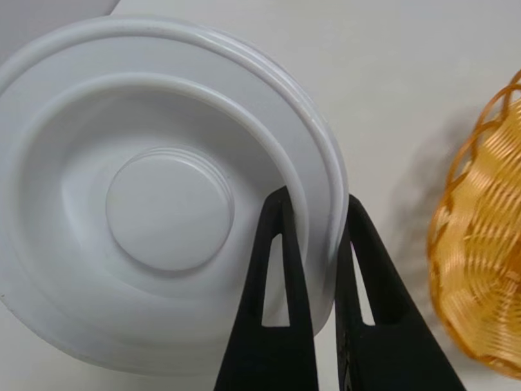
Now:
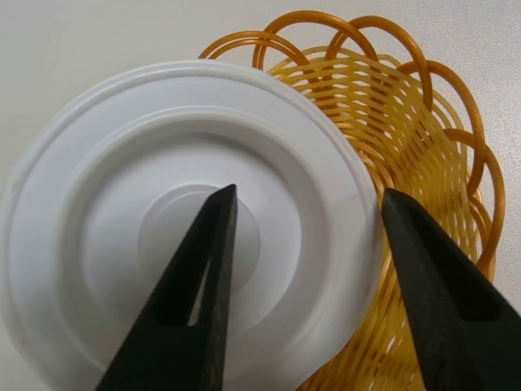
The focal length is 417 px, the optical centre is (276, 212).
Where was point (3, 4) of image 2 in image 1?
[319, 15]
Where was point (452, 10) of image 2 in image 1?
out of view
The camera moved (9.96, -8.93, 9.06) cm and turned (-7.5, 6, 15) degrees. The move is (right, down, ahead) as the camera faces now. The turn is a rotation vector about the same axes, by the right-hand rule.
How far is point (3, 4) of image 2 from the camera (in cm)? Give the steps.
Same point in image 1: (319, 15)
Lens distortion: small
Without the rotation = (319, 15) rotated by (7.5, -6, -15) degrees = (213, -55)
Disparity in x = 213 - 3 = 210 px
Pixels from centre = 213 - 276 = -63 px
Depth = (focal length * move right - pixels from centre * move ahead) / disparity = (417 * 9.96 - (-63) * 9.06) / 210 = (4153.32 - (-570.78)) / 210 = 4724.1 / 210 = 22.5 cm
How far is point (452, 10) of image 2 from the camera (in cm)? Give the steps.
Same point in image 1: out of view, so can't triangulate
Estimated depth ~ 18.3 cm
